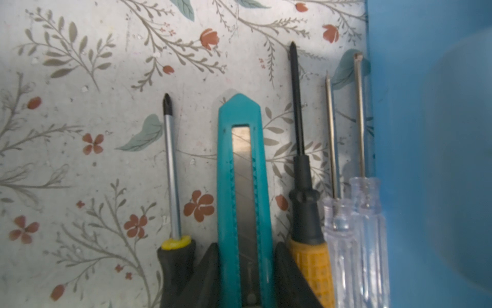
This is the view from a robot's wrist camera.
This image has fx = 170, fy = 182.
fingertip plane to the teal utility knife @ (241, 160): 2.1 centimetres
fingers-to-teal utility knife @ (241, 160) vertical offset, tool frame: up: 4.3 centimetres
